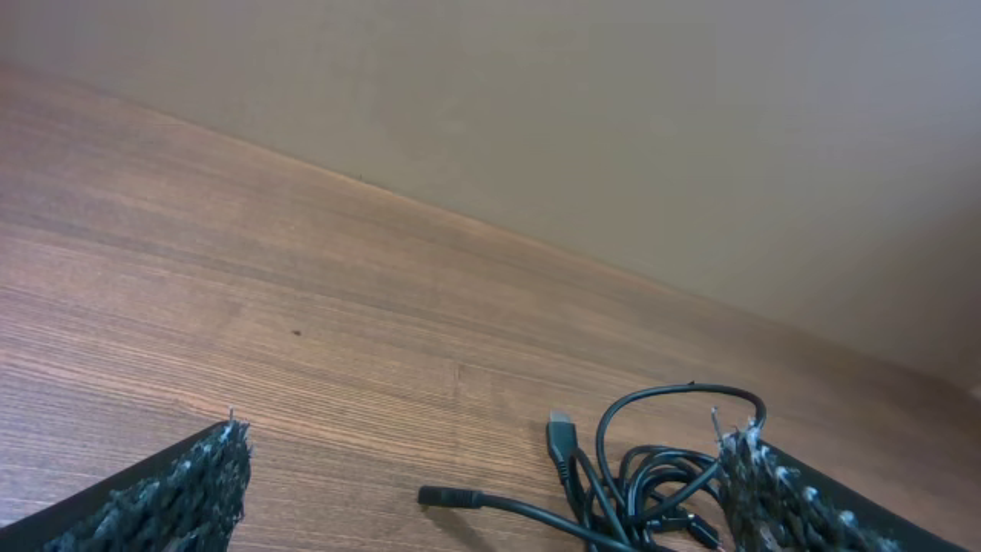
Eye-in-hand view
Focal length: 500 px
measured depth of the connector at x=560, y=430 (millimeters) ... 348
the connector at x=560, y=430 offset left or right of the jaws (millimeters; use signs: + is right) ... 48
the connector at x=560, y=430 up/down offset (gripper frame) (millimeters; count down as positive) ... 177
